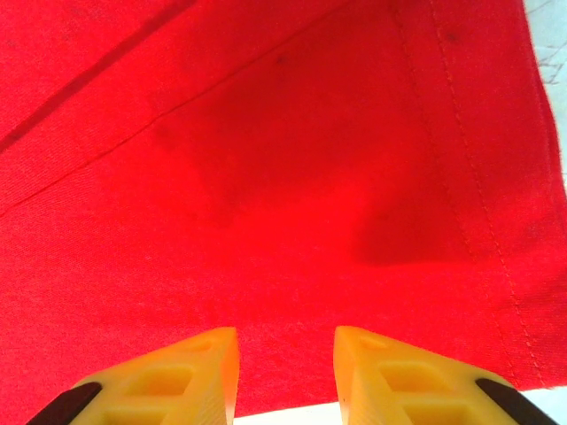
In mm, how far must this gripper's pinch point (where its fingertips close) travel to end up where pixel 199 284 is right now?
43

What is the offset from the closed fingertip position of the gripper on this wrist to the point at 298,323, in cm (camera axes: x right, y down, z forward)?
(0.5, 0.4, 3.1)

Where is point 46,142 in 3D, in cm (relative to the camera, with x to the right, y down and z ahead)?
(-7.0, -2.1, 10.3)

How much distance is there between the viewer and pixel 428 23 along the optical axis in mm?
73

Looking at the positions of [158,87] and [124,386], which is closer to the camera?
[124,386]

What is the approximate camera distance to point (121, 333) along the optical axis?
0.143 m

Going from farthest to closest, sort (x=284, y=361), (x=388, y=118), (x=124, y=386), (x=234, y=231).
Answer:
1. (x=284, y=361)
2. (x=234, y=231)
3. (x=388, y=118)
4. (x=124, y=386)

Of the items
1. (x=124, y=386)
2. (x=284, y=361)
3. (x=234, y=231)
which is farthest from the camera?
(x=284, y=361)

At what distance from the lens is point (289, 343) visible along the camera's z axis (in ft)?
0.427

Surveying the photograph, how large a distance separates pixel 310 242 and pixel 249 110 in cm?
4.3

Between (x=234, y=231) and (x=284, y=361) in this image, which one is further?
(x=284, y=361)

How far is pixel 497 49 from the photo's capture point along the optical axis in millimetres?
73

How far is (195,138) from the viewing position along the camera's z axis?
9.5 cm

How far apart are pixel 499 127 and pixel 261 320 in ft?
0.310

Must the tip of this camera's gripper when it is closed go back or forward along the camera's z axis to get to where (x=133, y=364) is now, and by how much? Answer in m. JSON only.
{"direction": "back", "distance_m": 0.023}

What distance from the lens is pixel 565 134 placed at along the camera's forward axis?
80mm

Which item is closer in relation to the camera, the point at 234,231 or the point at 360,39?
the point at 360,39

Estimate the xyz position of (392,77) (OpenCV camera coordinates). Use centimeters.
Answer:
(2.6, -3.1, 8.0)

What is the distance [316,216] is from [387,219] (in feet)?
0.065

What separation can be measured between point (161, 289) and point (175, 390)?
59mm

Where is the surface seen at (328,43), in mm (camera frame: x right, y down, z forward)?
(11, -38, 78)

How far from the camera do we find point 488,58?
7.5 cm

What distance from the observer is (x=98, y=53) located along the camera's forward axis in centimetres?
8.7

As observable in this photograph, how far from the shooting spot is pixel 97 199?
11.1 centimetres

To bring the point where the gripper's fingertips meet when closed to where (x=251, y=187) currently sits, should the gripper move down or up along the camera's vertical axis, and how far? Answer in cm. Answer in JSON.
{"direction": "up", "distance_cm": 4.3}

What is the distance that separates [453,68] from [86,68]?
0.090 meters

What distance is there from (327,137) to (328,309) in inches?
2.36
